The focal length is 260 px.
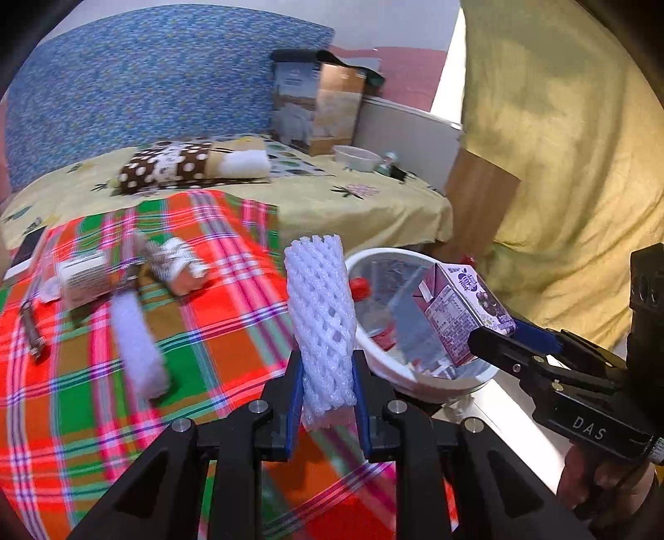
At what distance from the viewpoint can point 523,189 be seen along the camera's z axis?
2.343 feet

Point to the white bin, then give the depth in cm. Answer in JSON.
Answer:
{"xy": [376, 349], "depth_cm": 21.7}

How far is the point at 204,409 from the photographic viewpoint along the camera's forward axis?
14.4 cm

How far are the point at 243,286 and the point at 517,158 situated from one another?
1.052 meters

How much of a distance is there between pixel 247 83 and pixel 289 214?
1019 mm

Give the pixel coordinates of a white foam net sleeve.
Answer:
(322, 316)

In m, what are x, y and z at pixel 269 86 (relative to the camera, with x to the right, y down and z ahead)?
(-0.326, -1.085, 1.016)

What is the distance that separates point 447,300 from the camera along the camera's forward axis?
15.1 cm

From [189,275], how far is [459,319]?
20.9 cm

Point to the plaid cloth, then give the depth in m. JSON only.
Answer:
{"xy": [233, 332], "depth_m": 0.196}

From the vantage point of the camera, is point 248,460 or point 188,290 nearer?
point 248,460

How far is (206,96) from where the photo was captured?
875 mm

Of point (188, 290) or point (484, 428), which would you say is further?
point (188, 290)

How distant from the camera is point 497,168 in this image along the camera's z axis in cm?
73.4

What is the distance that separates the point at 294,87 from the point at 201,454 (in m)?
1.329

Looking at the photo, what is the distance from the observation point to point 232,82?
89.5cm

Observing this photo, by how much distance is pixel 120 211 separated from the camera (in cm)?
27.2

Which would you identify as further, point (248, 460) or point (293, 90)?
point (293, 90)

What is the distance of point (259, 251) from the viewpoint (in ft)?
0.949

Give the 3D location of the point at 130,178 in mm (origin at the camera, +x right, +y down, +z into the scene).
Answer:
(-537, -298, 481)
